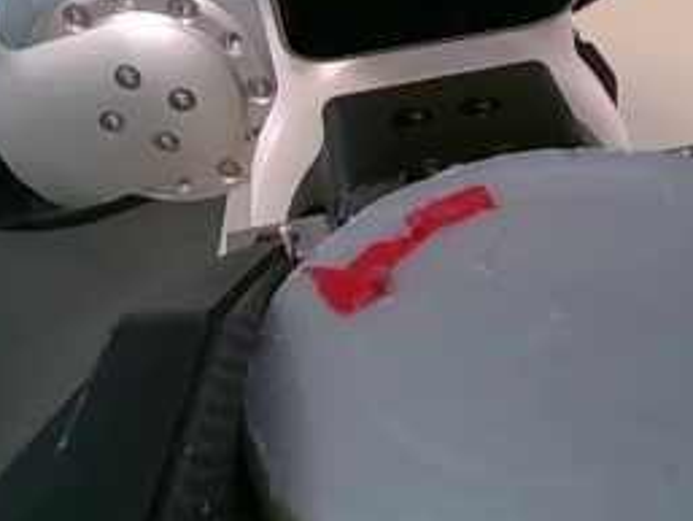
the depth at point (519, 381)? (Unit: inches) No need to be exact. 3
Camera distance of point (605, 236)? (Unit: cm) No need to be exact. 9
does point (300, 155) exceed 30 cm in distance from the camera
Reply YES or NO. NO
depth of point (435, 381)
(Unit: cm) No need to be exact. 8
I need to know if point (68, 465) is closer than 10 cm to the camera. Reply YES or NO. YES
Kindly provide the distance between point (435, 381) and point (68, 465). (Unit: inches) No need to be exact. 1
